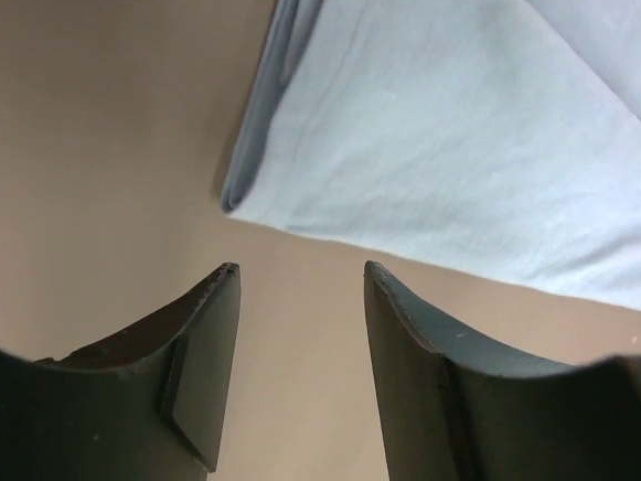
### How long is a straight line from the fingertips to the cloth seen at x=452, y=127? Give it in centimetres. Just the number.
11.7

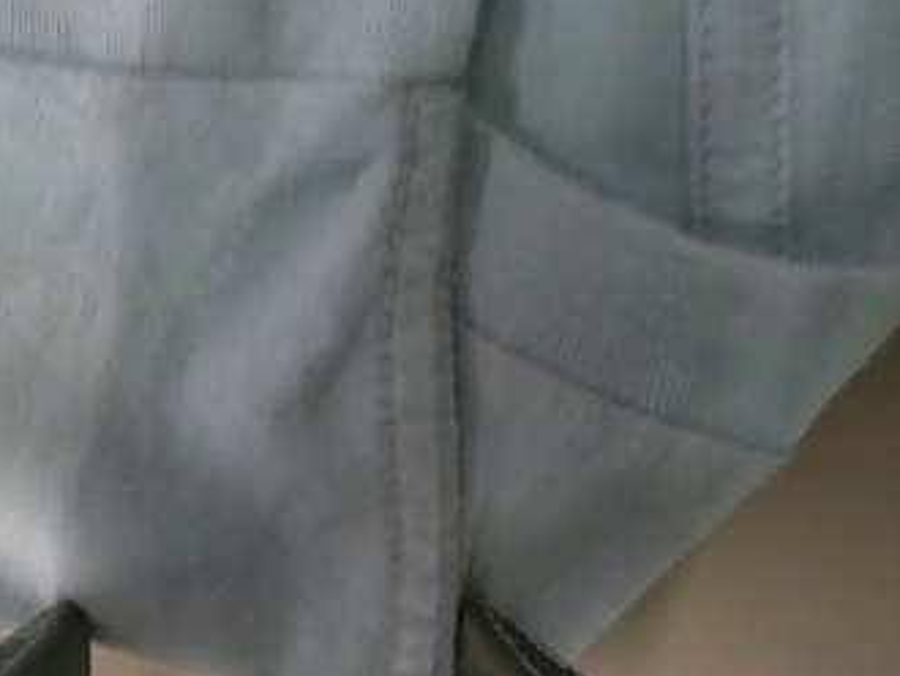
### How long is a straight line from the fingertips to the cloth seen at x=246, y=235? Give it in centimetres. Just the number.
5.4

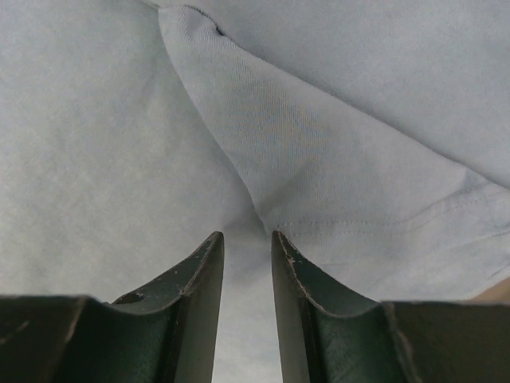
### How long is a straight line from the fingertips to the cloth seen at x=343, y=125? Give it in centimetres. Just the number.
6.7

